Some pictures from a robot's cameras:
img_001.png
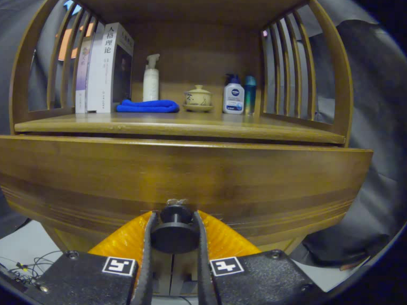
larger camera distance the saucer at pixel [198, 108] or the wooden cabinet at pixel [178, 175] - the saucer
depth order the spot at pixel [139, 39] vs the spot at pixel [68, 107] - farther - the spot at pixel [139, 39]
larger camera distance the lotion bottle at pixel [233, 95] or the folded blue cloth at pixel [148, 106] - the lotion bottle
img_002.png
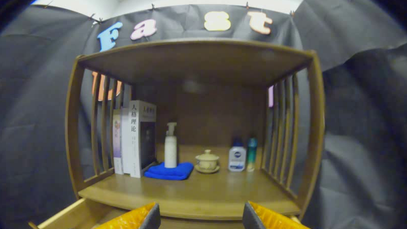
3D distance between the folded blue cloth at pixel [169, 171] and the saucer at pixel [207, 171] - 131mm
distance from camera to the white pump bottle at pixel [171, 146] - 568mm
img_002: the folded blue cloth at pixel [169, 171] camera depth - 466mm
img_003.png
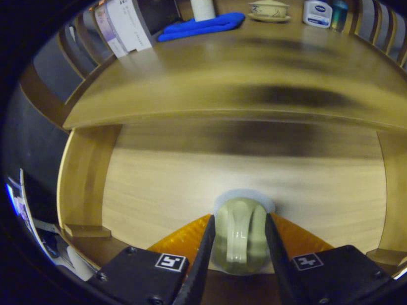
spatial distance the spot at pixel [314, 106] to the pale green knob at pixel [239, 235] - 125mm
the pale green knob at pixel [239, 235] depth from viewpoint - 107mm
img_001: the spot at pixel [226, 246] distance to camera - 90mm
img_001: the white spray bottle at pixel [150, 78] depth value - 419mm
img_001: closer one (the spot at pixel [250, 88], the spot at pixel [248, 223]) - the spot at pixel [248, 223]
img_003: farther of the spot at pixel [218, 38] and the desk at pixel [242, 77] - the spot at pixel [218, 38]
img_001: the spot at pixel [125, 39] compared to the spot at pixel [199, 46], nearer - the spot at pixel [125, 39]
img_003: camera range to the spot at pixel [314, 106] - 86mm
